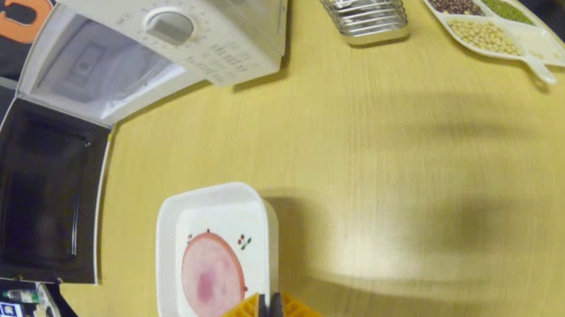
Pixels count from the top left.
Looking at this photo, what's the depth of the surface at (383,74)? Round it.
24 cm
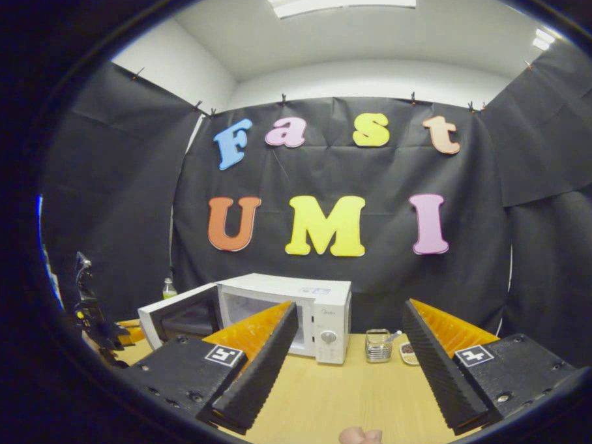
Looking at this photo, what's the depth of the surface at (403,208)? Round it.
84 cm
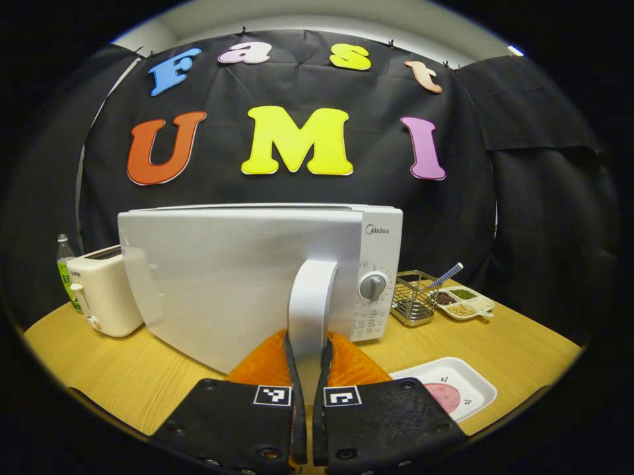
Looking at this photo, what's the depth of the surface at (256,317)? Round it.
14 cm
